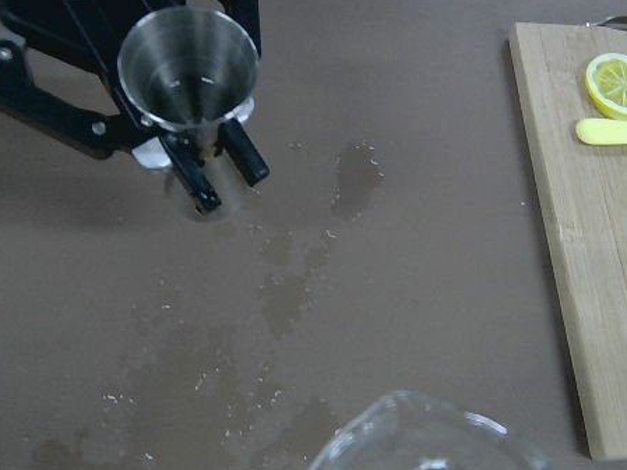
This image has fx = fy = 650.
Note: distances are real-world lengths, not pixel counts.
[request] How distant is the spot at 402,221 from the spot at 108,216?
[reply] 19.5 cm
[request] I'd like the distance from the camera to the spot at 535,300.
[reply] 42.7 cm
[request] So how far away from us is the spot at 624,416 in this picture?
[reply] 38.2 cm
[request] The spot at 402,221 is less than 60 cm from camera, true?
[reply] yes
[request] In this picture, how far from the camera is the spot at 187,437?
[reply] 38.0 cm
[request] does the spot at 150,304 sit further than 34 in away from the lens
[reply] no
